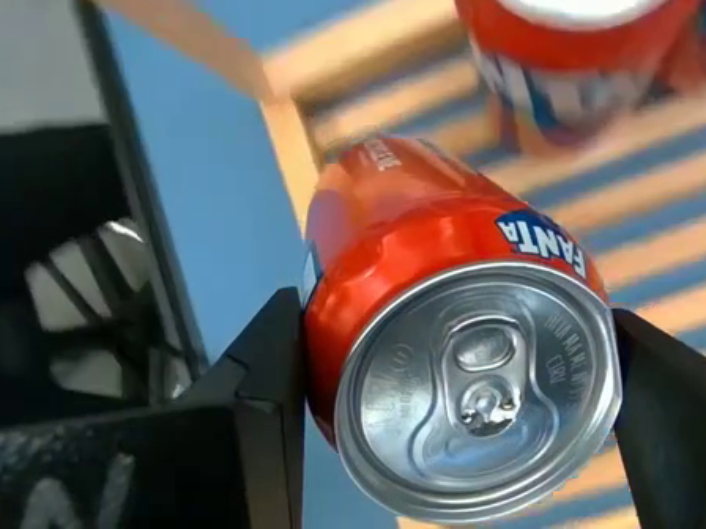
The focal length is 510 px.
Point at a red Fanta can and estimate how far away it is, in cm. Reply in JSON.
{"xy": [464, 364], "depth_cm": 8.5}
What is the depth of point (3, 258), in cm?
53.2
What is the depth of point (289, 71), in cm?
23.6
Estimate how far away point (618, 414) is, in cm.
9.5
